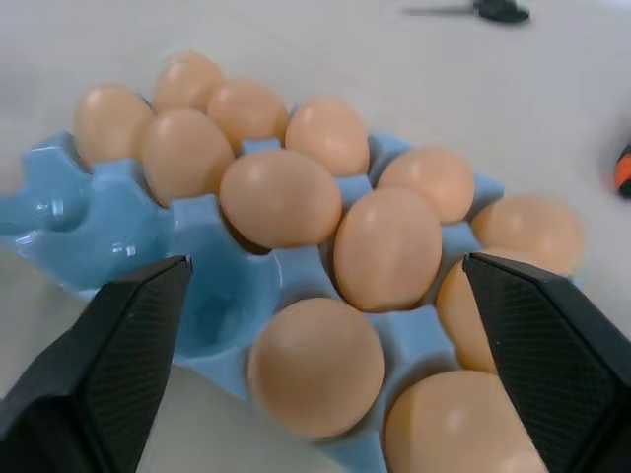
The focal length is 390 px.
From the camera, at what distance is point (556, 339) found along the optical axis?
0.07 metres

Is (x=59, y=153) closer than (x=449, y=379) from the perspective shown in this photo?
No

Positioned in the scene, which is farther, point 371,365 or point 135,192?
point 135,192

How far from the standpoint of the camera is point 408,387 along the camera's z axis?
12.3 cm

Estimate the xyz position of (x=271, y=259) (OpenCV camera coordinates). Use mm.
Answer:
(-14, 8, 139)

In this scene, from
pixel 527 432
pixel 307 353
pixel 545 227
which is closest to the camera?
pixel 527 432

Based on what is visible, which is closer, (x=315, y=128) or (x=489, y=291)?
(x=489, y=291)

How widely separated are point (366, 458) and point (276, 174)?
0.320 feet

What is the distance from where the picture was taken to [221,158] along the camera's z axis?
16.5cm

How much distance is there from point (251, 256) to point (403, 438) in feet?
0.25

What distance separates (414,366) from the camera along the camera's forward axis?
0.13 meters

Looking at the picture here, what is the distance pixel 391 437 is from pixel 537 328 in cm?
6.2

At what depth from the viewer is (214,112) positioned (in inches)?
7.28

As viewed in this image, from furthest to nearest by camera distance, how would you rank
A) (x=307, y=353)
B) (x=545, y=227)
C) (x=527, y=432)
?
(x=545, y=227), (x=307, y=353), (x=527, y=432)

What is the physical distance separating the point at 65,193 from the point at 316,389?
13.8cm

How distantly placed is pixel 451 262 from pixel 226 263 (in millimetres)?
86

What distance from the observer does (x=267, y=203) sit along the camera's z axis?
0.459 ft

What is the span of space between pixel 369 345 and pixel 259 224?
0.190 ft

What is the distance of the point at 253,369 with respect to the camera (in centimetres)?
11.3

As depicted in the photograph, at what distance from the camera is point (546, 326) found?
0.07 m

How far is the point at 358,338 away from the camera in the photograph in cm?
11.3

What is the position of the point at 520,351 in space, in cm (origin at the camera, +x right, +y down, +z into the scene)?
(4.2, 2.3, 7.8)

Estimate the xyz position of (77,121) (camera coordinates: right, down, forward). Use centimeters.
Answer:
(-10.5, -5.2, 17.3)
